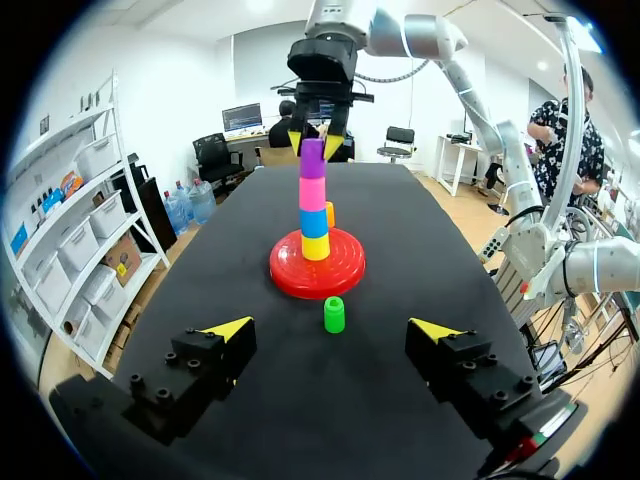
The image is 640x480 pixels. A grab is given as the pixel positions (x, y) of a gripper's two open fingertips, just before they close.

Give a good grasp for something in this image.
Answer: [[317, 318], [351, 318]]

